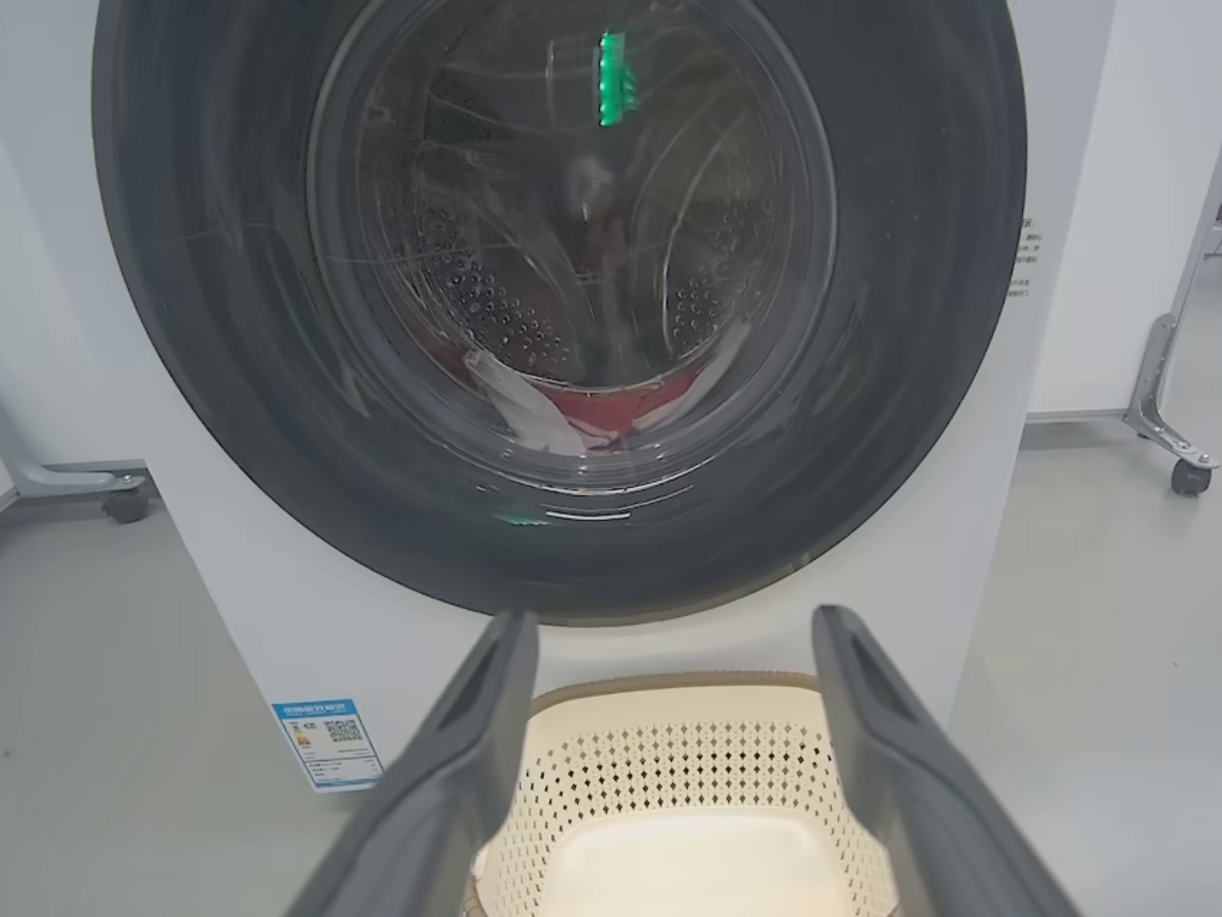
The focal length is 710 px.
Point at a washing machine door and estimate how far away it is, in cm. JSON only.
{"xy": [921, 287], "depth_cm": 35.1}
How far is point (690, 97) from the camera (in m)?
0.357
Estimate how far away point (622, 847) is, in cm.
50.6
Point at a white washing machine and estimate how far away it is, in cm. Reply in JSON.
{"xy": [315, 647], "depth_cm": 47.2}
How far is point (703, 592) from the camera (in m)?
0.425
